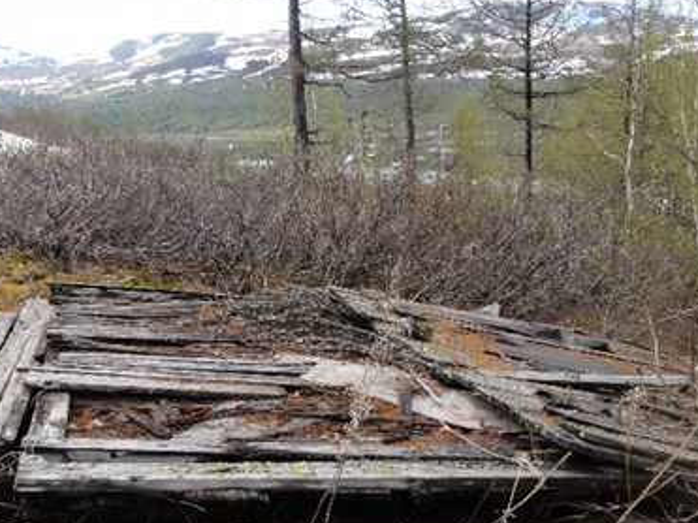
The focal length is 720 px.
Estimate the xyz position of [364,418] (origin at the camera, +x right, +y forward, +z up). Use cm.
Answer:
(7, 354, -79)

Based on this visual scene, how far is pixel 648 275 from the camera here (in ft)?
30.0

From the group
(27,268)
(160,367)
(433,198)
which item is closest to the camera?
(160,367)

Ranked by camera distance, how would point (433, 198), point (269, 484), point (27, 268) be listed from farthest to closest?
point (433, 198) > point (27, 268) > point (269, 484)

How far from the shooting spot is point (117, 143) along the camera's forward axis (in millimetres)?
13851

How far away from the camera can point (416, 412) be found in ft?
12.2

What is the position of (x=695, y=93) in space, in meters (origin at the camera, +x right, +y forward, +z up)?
(8.76, 18.80, 4.24)

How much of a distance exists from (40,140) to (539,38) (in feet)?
34.5

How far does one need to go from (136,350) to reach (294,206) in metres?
4.48

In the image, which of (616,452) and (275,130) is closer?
(616,452)

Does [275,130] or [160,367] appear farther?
[275,130]

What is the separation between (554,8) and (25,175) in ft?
37.1

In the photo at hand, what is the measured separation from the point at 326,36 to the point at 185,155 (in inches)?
138

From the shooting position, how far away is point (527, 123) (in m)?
15.8

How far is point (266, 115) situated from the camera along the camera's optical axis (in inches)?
791

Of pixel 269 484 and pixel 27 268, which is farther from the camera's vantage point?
pixel 27 268

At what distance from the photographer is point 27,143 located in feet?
45.7

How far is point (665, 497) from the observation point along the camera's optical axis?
11.2 feet

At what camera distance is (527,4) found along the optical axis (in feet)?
51.4

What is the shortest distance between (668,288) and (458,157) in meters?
3.78

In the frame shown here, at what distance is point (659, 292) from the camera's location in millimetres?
8533

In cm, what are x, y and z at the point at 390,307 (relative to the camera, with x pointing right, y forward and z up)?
(30, 526, -34)

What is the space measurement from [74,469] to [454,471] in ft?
5.16
